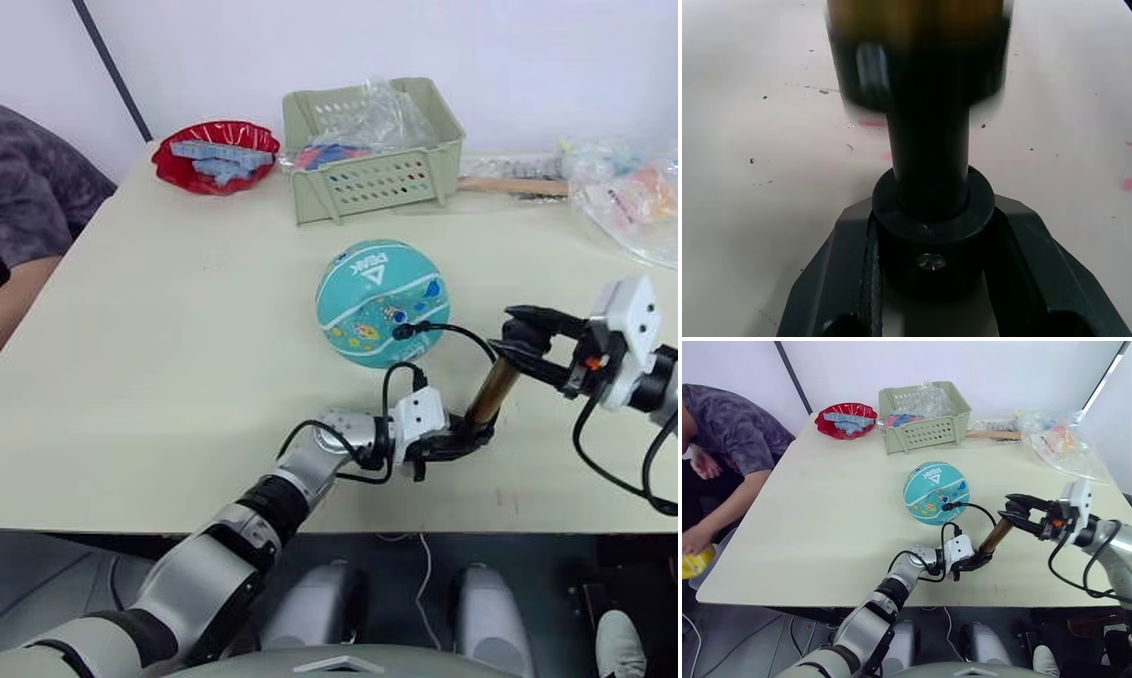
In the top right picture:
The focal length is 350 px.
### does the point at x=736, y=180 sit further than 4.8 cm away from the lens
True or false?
True

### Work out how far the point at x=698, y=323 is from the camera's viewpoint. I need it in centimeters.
8.3 cm

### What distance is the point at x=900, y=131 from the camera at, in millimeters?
64 mm

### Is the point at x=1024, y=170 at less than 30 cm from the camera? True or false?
True

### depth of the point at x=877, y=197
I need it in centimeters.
8.1 cm

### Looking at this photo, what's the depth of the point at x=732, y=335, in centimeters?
8.2 cm

